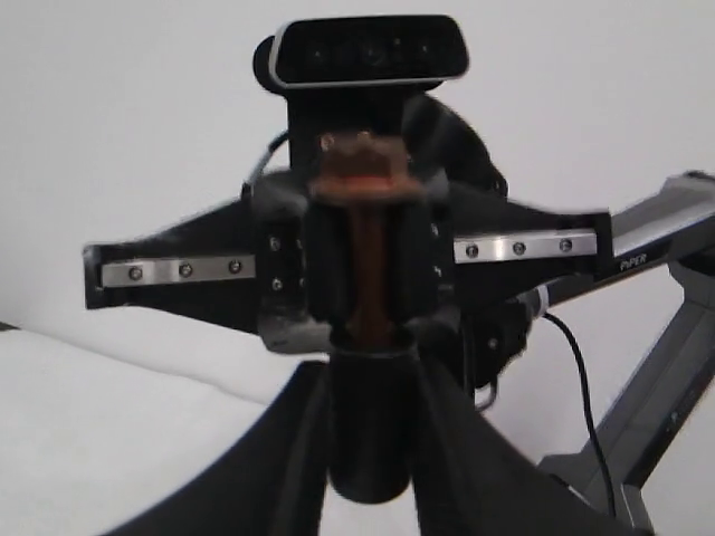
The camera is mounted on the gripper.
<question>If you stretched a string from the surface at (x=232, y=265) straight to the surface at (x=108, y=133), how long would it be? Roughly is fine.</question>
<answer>57 centimeters.</answer>
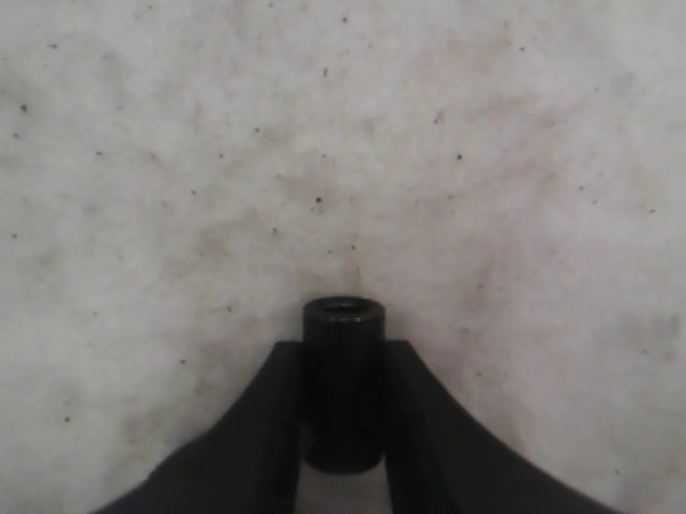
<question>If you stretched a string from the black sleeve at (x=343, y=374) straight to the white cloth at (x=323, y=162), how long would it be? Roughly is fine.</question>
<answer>5 centimeters.</answer>
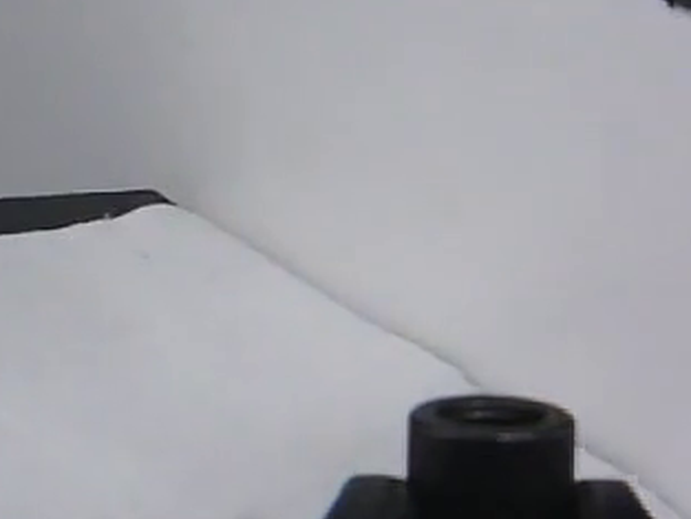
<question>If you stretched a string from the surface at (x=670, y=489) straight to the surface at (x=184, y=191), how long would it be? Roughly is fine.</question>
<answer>47 centimeters.</answer>
